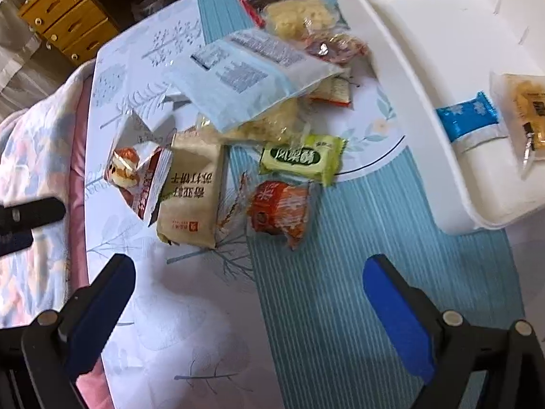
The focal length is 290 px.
In a selfie-style mirrored version of this photo, is the white tray at [405, 93] on the left side?

yes

When the white tray at [405, 93] is dragged toward the photo's centre, which side of it trails, left or right?

right

